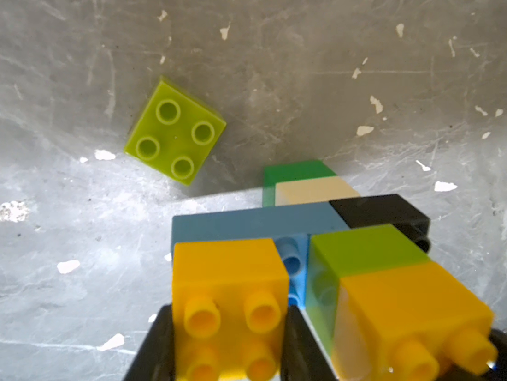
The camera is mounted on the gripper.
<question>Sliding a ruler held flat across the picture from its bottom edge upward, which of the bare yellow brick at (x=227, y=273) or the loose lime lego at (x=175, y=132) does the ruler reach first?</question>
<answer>The bare yellow brick</answer>
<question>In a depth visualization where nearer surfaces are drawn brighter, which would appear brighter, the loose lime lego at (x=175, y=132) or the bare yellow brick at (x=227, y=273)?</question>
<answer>The bare yellow brick</answer>
